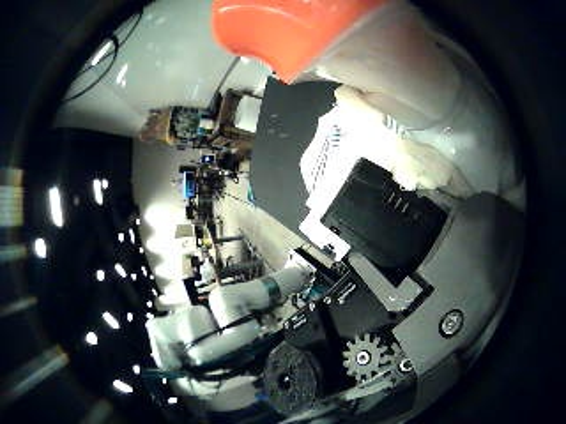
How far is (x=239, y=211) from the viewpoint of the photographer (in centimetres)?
285.1

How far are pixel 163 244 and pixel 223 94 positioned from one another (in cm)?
622.0

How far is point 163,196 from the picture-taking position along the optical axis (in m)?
4.208

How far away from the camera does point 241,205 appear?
273.9cm

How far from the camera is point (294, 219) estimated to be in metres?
0.405

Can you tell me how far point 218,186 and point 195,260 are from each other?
346.2cm

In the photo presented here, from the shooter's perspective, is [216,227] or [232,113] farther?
[216,227]

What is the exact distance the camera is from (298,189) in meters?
0.387

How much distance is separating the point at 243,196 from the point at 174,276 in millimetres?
5867

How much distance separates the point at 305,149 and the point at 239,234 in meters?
2.846

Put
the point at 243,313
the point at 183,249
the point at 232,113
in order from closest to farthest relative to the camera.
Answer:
the point at 243,313 < the point at 232,113 < the point at 183,249

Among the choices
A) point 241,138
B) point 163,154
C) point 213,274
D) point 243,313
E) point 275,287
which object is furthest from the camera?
point 163,154

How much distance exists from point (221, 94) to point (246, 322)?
1707mm

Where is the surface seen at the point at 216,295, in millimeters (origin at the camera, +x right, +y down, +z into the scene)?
(-176, 236, 302)

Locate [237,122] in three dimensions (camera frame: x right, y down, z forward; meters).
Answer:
(-0.363, -0.723, 0.967)

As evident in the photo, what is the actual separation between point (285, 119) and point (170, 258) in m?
6.974

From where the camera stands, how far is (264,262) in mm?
2069

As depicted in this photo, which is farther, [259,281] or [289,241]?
[289,241]

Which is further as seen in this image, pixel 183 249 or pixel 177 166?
pixel 183 249

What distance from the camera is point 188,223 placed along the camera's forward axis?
4943mm

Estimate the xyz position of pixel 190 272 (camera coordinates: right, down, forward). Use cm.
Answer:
(-383.0, 268.0, 459.9)

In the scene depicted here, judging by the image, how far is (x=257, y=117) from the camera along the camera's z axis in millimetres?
921

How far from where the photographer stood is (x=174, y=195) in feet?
14.488
